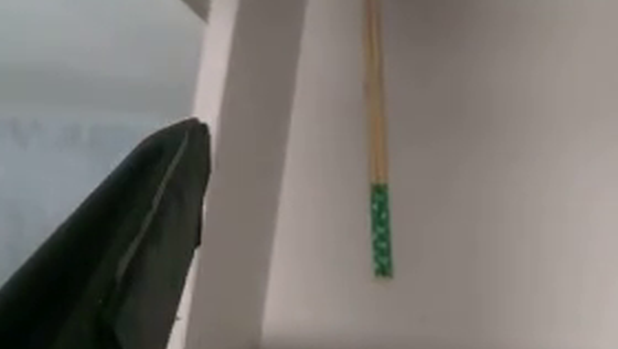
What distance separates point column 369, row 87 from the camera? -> 594 millimeters.
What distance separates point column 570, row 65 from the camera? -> 555 millimeters.
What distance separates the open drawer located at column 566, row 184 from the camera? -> 545 millimeters.
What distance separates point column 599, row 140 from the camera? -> 540 millimeters.
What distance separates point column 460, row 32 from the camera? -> 584 millimeters.
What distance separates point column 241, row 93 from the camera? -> 492 millimeters.
